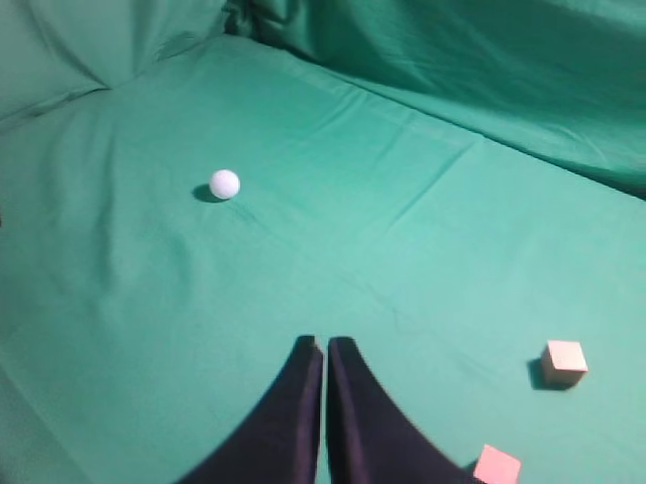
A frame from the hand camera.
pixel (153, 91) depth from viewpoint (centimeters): 93.5
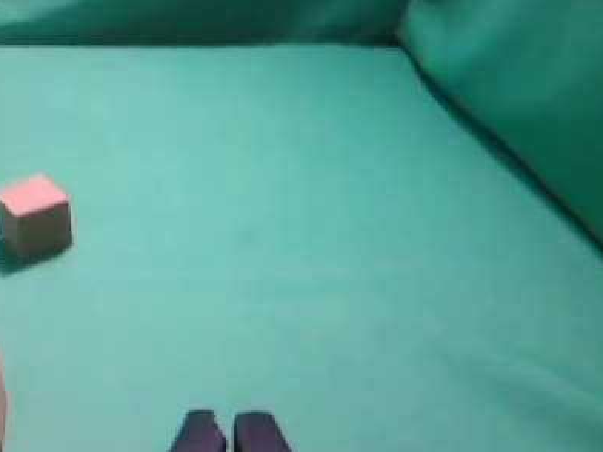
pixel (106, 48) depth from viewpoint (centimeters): 66.1
